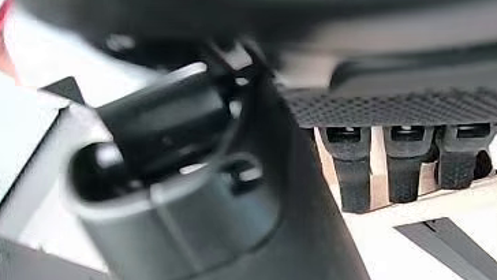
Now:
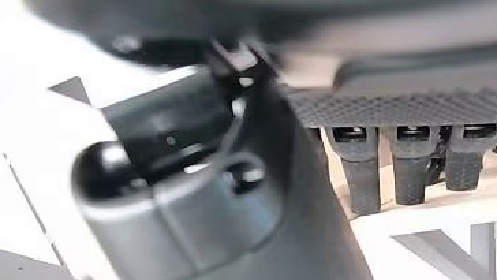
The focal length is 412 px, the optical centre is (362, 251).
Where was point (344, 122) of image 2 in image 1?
on the gripper
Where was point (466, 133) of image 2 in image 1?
on the gripper
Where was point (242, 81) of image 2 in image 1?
on the gripper
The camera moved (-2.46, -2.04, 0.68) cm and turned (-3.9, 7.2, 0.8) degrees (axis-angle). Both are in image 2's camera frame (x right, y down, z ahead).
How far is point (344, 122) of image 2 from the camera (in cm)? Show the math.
Match in image 1: it moves with the camera, so can't triangulate
Depth ≈ 8.3 cm
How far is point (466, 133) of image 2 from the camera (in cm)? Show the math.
Match in image 1: it moves with the camera, so can't triangulate
Depth ≈ 11.5 cm
